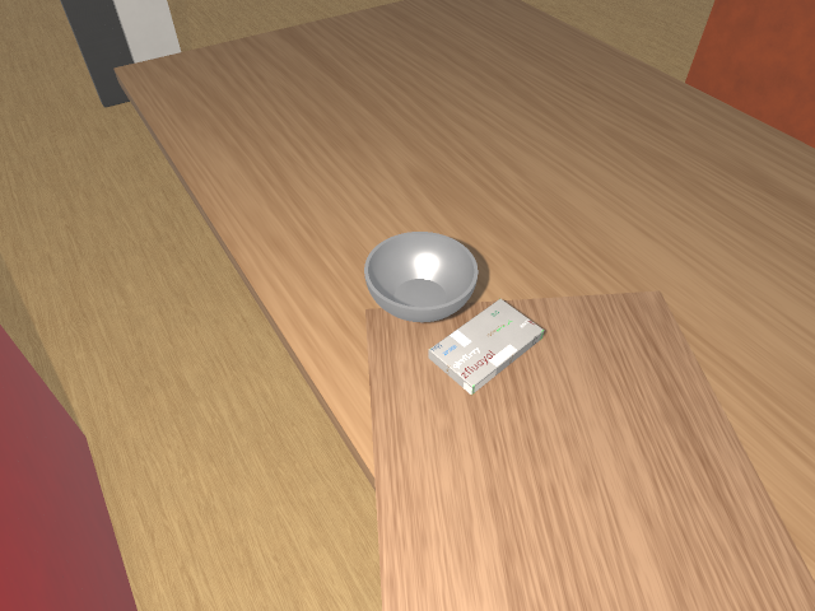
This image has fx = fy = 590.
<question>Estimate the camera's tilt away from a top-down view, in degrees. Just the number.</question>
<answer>43</answer>
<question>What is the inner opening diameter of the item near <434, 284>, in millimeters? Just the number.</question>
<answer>102</answer>
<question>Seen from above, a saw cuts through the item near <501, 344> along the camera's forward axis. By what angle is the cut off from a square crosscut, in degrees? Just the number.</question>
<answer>42</answer>
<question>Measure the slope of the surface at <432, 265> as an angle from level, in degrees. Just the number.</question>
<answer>45</answer>
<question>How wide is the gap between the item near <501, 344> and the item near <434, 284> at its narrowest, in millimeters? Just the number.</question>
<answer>15</answer>
